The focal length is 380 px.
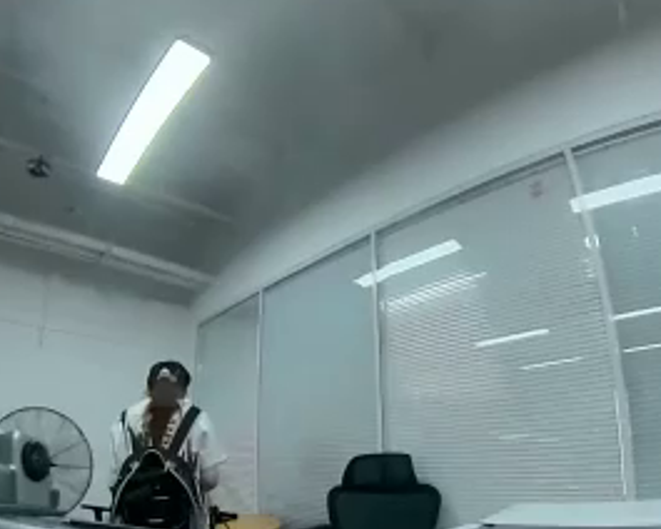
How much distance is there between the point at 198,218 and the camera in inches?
142.30

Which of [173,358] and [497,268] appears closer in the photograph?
[497,268]

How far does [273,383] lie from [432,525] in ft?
4.632

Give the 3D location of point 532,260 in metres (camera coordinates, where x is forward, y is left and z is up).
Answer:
(1.426, -0.815, 0.047)

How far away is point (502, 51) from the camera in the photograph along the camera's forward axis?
6.435 ft

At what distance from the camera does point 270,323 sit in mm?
2576

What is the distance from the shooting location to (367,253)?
6.958 ft

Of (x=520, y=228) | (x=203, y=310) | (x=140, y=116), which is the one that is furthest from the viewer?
(x=203, y=310)

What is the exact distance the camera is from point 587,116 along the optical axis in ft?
4.821

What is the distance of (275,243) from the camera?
2.840m

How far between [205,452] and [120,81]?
240.5 centimetres

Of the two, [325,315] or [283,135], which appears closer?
[325,315]

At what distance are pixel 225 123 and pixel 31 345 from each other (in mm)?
2238

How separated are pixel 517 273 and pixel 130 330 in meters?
3.051

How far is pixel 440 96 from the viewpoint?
2167mm

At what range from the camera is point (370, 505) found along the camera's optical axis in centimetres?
132.1

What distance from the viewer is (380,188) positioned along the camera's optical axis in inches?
87.82

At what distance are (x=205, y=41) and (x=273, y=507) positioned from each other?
2855mm

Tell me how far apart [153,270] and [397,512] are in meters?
2.670

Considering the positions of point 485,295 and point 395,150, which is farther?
point 395,150

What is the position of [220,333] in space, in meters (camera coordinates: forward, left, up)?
(3.056, 0.914, -0.538)

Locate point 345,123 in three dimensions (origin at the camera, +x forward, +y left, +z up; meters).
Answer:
(2.722, -0.092, 1.001)

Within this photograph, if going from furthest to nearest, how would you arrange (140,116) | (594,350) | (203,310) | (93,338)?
1. (203,310)
2. (93,338)
3. (140,116)
4. (594,350)
